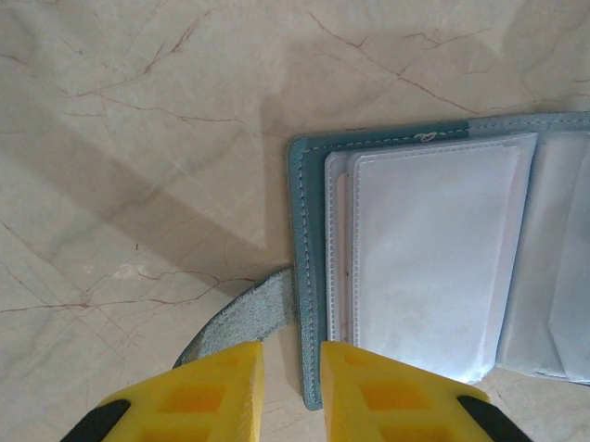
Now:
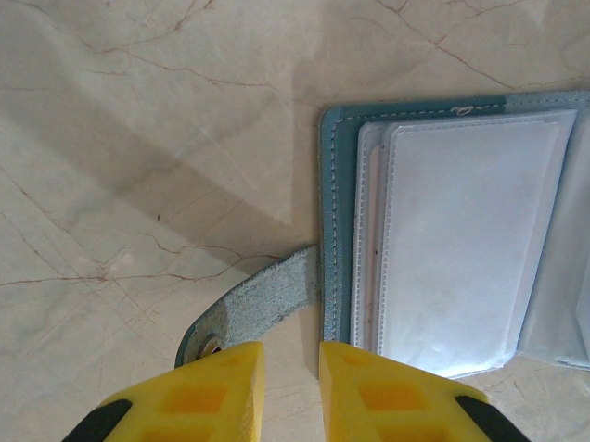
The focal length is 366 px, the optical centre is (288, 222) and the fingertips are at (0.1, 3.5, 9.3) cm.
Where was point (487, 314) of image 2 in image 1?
[462, 329]
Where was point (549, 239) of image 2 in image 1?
[520, 257]
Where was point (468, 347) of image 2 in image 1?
[446, 360]
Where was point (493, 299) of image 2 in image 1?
[466, 315]
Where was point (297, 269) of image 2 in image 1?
[274, 292]
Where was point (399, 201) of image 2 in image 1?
[366, 225]
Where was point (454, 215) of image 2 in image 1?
[421, 236]
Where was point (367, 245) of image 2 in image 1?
[339, 267]
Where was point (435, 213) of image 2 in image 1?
[402, 235]
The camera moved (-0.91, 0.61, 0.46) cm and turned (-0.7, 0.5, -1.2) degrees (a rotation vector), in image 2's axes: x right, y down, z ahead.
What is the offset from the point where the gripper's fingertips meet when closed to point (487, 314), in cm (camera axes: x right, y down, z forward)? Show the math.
In image 1: (462, 329)
Lens distortion: small
Corrected for the turn = (462, 329) rotated by (0.7, -0.5, 1.2) degrees = (455, 327)
Shift in x = 455 − 487 = -32 px
Pixels from centre = 455 − 288 = 167 px
Depth = (focal length × move right − pixels from centre × move ahead) / shift = (366 × (-0.91) − 167 × 0.46) / (-32) = (-333.06 − 76.82) / (-32) = -409.88 / (-32) = 12.8 cm
Right of the camera = (x − centre x) × depth / focal length = (487 − 288) × 12.8 / 366 = 7.0 cm
Down from the camera = (y − centre y) × depth / focal length = (314 − 222) × 12.8 / 366 = 3.2 cm
Offset = (right, down, depth) − fingertips = (7.0, 3.2, 12.8) − (0.1, 3.5, 9.3) = (6.9, -0.3, 3.5) cm
Between the fingers? no
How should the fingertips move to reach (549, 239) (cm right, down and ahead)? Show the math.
In image 1: (520, 257)
Lens distortion: small
Corrected for the turn = (520, 257) rotated by (0.7, -0.5, 1.2) degrees = (515, 257)
Shift in x = 515 − 549 = -34 px
Pixels from centre = 515 − 288 = 227 px
Depth = (focal length × move right − pixels from centre × move ahead) / shift = (366 × (-0.91) − 227 × 0.46) / (-34) = (-333.06 − 104.42) / (-34) = -437.48 / (-34) = 12.9 cm
Right of the camera = (x − centre x) × depth / focal length = (549 − 288) × 12.9 / 366 = 9.2 cm
Down from the camera = (y − centre y) × depth / focal length = (239 − 222) × 12.9 / 366 = 0.6 cm
Offset = (right, down, depth) − fingertips = (9.2, 0.6, 12.9) − (0.1, 3.5, 9.3) = (9.1, -2.9, 3.6) cm
Between the fingers? no
